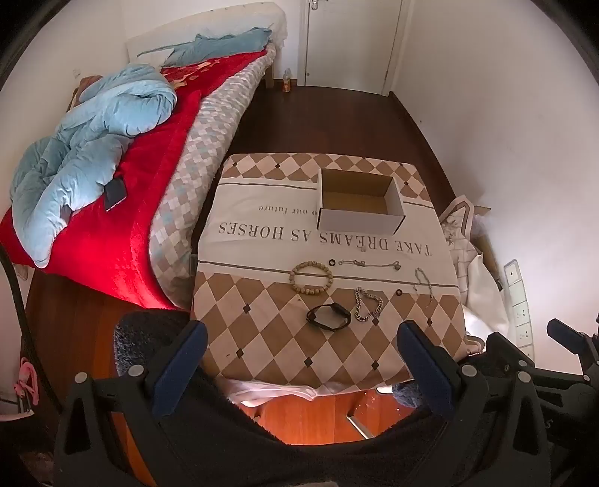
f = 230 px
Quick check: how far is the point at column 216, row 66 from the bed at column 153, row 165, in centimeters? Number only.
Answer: 106.3
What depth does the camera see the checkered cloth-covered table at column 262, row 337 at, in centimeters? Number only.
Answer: 38.3
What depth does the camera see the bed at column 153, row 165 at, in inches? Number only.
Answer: 20.2
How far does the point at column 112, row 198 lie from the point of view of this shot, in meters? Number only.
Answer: 0.449
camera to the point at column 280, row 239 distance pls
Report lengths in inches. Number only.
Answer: 18.8
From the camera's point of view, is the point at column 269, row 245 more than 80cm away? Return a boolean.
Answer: false
